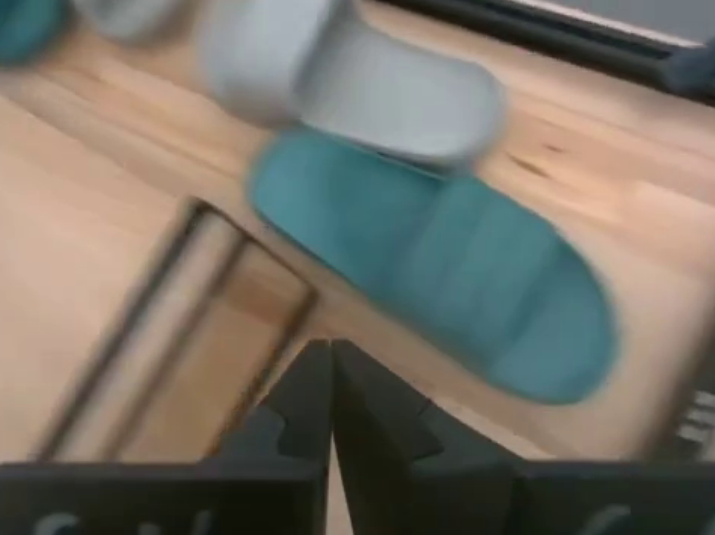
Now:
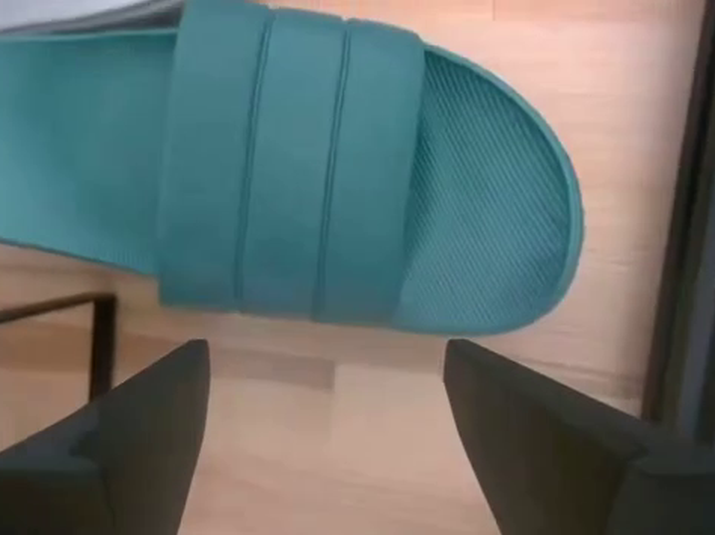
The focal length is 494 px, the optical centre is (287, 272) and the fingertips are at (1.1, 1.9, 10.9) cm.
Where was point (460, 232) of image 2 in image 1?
[542, 341]
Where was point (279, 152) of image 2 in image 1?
[467, 265]
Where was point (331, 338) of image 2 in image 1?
[439, 373]
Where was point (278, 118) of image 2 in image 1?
[477, 245]
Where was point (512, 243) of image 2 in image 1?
[570, 357]
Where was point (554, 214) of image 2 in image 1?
[597, 353]
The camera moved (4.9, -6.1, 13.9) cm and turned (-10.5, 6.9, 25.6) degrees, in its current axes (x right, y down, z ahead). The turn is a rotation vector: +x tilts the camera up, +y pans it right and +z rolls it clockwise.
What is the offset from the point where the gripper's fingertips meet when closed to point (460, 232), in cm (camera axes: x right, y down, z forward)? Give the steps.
Match in image 1: (542, 341)
Lens distortion: small
Without the rotation = (542, 341) rotated by (10.5, -6.9, -25.6) degrees = (460, 152)
Parallax in y = 152 - 232 = -80 px
Pixels from centre = 152 - 272 = -120 px
Depth = (focal length · move down - pixels from centre · move ahead) / parallax = (494 · (-6.1) - (-120) · 13.9) / (-80) = (-3013.4 - (-1668)) / (-80) = -1345.4 / (-80) = 16.8 cm
Right of the camera = (x - centre x) · depth / focal length = (460 - 287) · 16.8 / 494 = 5.9 cm
Down from the camera = (y - centre y) · depth / focal length = (232 - 272) · 16.8 / 494 = -1.4 cm
Offset = (right, down, depth) - fingertips = (5.9, -1.4, 16.8) - (1.1, 1.9, 10.9) = (4.8, -3.3, 5.9) cm
Would closing now pinch that exact spot? no
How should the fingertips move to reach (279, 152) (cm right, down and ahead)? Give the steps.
Match in image 1: (467, 265)
Lens distortion: small
Without the rotation = (467, 265) rotated by (10.5, -6.9, -25.6) degrees = (368, 113)
Parallax in x = 368 - 279 = 89 px
Pixels from centre = 368 - 287 = 81 px
Depth = (focal length · move right - pixels from centre · move ahead) / parallax = (494 · 4.9 - 81 · 13.9) / 89 = (2420.6 - 1125.9) / 89 = 1294.7 / 89 = 14.5 cm
Right of the camera = (x - centre x) · depth / focal length = (279 - 287) · 14.5 / 494 = -0.2 cm
Down from the camera = (y - centre y) · depth / focal length = (152 - 272) · 14.5 / 494 = -3.5 cm
Offset = (right, down, depth) - fingertips = (-0.2, -3.5, 14.5) - (1.1, 1.9, 10.9) = (-1.3, -5.4, 3.6) cm
Would closing now pinch that exact spot? no
